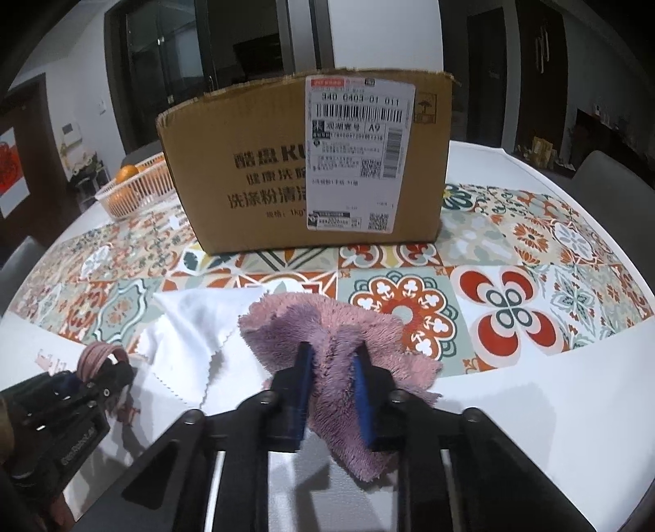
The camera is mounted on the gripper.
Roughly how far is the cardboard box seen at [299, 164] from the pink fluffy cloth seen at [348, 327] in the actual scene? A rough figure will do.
Approx. 12 centimetres

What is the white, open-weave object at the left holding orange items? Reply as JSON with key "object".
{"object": "basket"}

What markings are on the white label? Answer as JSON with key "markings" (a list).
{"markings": ["barcodes", "QR codes", "printed text"]}

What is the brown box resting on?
The tile-patterned table runner

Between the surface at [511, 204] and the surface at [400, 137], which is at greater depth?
The surface at [511, 204]

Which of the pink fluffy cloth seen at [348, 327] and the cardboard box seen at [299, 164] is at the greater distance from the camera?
The cardboard box

